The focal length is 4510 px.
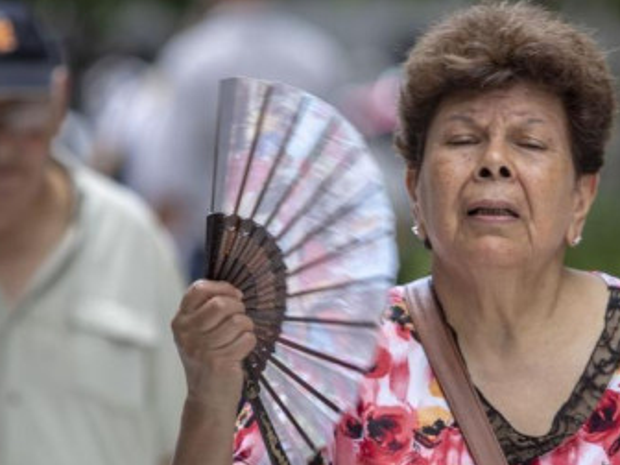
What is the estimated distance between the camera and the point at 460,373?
5749 mm

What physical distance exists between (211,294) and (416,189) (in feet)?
2.13

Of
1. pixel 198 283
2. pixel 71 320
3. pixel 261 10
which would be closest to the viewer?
pixel 198 283

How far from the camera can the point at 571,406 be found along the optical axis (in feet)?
18.8

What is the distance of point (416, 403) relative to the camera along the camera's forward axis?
18.7 feet

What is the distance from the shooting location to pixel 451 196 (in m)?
5.73

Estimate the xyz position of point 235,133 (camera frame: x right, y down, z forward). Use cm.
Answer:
(-9, -12, 553)

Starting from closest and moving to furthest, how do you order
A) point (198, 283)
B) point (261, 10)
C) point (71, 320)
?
point (198, 283), point (71, 320), point (261, 10)

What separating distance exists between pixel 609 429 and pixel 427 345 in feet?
0.86

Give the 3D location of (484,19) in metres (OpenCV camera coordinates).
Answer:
(0.23, -0.28, 5.92)

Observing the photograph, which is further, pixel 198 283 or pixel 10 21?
pixel 10 21

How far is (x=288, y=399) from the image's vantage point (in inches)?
220

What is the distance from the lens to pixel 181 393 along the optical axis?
9210mm

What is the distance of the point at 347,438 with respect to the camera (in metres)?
5.69

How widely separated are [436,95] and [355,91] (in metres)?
35.2

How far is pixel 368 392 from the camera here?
572 cm

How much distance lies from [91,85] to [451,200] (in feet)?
93.2

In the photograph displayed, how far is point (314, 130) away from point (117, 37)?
3632 centimetres

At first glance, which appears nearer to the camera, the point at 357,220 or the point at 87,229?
the point at 357,220

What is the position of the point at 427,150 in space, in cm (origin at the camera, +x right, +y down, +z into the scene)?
(15, -11, 584)

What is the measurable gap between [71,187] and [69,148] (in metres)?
4.01

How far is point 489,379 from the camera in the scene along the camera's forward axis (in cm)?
582

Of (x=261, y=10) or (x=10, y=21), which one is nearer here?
(x=10, y=21)
